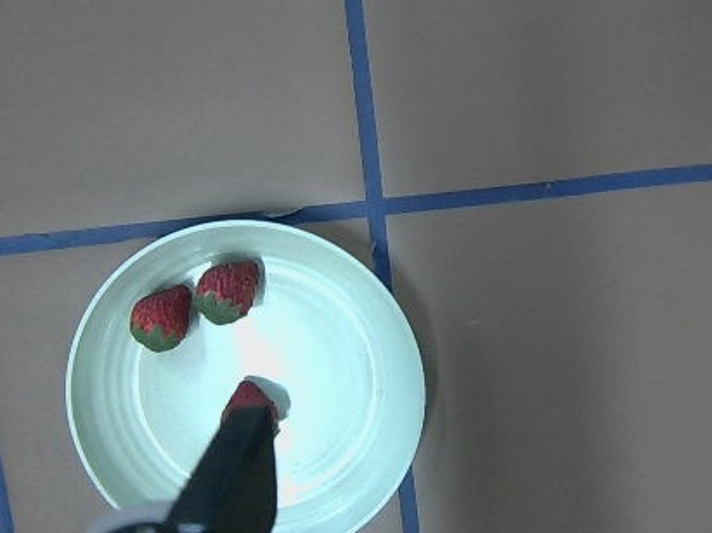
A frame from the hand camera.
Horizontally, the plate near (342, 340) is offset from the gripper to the left.
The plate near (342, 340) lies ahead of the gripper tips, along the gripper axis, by 12 inches.
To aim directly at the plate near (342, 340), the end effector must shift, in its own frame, down.
